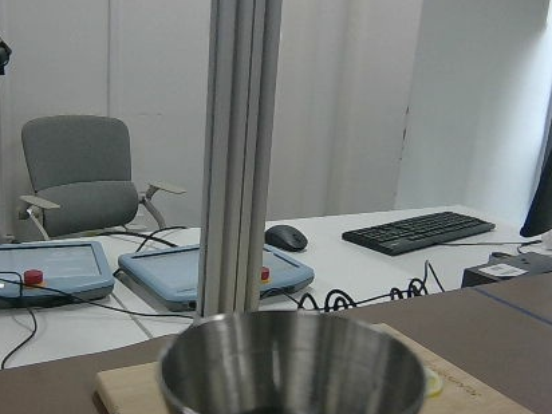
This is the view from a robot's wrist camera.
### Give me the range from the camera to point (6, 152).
It's roughly 230 cm from the lens.

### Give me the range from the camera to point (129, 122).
It's roughly 256 cm from the lens.

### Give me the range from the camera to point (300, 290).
It's roughly 109 cm from the lens.

